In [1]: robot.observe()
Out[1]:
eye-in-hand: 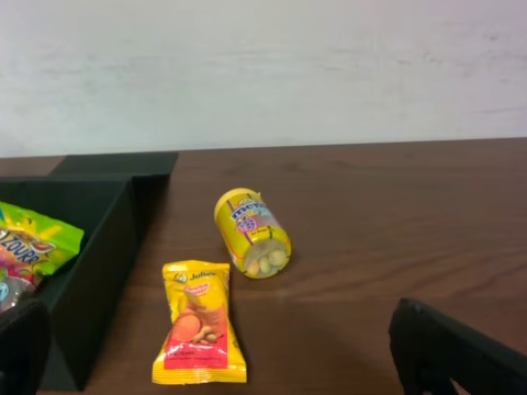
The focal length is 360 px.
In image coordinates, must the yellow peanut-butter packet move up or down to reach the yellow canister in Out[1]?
up

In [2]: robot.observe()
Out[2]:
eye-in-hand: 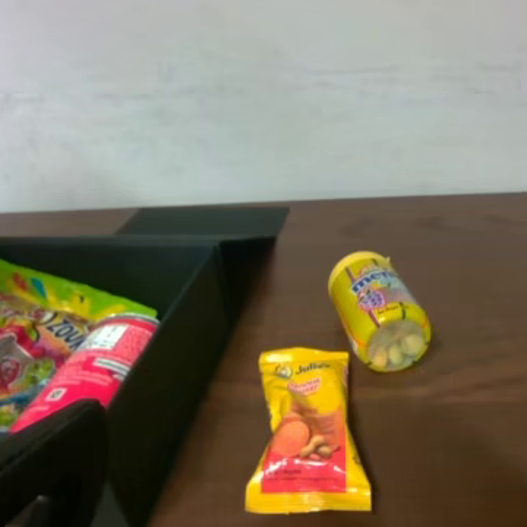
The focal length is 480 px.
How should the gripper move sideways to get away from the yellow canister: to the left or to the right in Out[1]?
left

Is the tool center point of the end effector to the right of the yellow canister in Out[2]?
no

